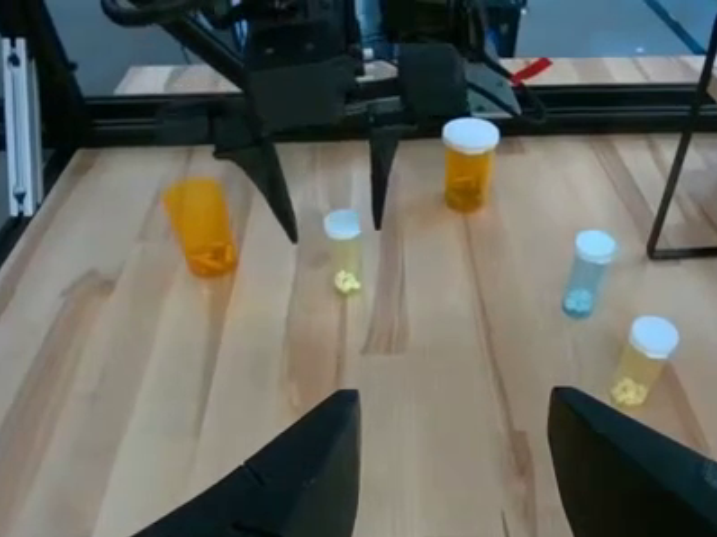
true width of the yellowish bottle located at x=471, y=134: 1.5 inches.
the yellowish bottle located at x=471, y=134 observed depth: 18.7 inches.
the bluish-white cap located at x=593, y=242 distance from lens: 15.2 inches.
max dimension of the yellowish bottle located at x=471, y=134: 3.0 inches.
